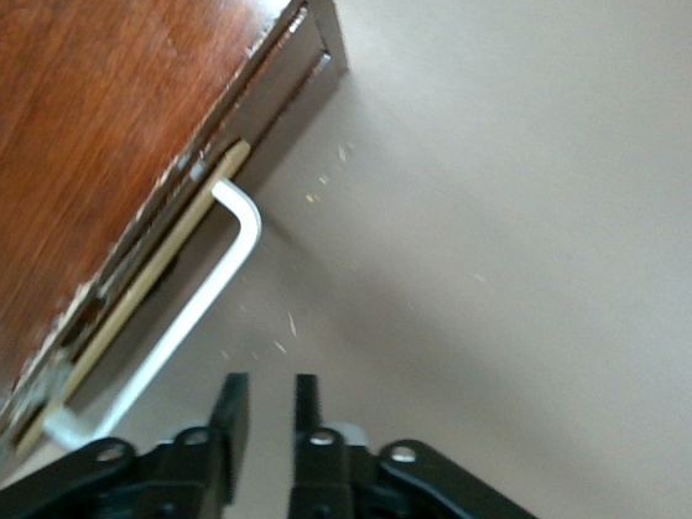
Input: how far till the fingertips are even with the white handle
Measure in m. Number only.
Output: 0.080
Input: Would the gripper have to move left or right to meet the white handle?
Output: left
